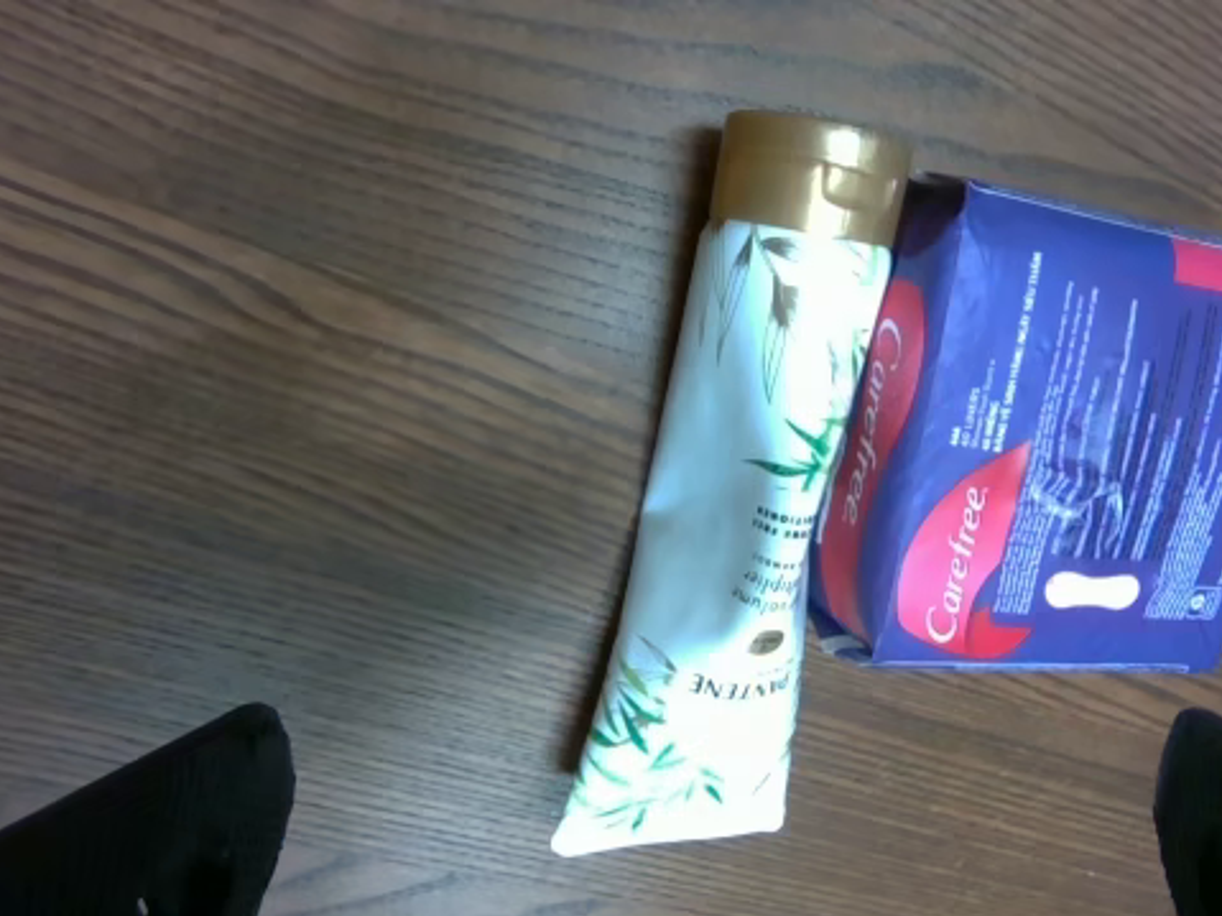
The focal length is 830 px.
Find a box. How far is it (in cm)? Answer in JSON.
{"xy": [1034, 544], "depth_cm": 21.0}
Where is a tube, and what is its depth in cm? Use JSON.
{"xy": [684, 764], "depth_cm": 23.1}
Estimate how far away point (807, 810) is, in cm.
28.1
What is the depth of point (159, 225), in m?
0.201
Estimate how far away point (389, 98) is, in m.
0.206
